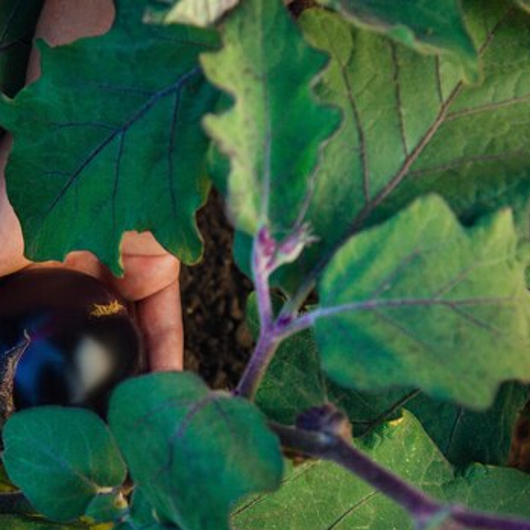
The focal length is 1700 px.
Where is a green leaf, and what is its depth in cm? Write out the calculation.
Position in the image: (380, 407)
Edges: (265, 377), (511, 435)
Size in pixels = √((511 − 265)² + (435 − 377)²) = 253 px
Real size ≈ 11.7 cm
Depth = focal length × real size ÷ size in pixels = 1700 × 11.7 ÷ 253 = 78.6 cm
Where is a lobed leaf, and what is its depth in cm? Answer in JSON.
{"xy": [369, 526], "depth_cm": 72.3}
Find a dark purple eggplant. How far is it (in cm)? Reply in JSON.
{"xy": [37, 359], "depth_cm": 75.3}
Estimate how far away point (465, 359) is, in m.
0.59
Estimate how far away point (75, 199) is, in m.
0.68
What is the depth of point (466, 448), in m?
0.79
